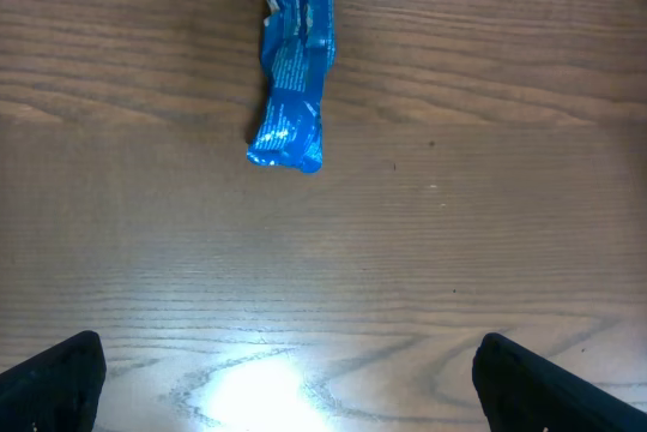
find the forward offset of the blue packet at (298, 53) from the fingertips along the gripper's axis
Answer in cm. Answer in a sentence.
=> Depth-wise, along the approach, the blue packet at (298, 53) lies in front of the fingers by 22.9 cm.
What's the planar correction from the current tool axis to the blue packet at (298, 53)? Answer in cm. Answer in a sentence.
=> To center the blue packet at (298, 53) on the tool axis, the gripper moves 0.8 cm to the right and 5.5 cm up.
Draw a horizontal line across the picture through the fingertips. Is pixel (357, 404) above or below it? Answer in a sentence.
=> In the picture, pixel (357, 404) is below the fingertips.
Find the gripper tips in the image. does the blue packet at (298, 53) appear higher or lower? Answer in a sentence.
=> The blue packet at (298, 53) is higher in the image.
